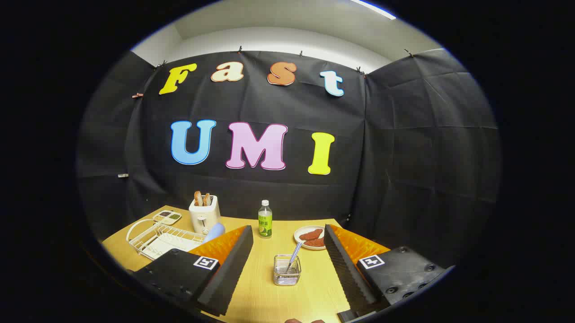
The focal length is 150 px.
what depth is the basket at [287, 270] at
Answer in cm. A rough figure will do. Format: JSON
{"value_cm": 35}
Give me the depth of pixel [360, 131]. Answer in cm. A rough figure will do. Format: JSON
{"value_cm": 101}
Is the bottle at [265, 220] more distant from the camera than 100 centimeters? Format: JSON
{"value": false}
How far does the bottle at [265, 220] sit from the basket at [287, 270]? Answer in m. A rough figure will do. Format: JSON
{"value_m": 0.26}
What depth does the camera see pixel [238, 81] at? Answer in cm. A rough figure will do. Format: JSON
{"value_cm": 77}
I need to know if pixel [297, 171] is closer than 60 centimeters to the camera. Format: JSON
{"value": false}
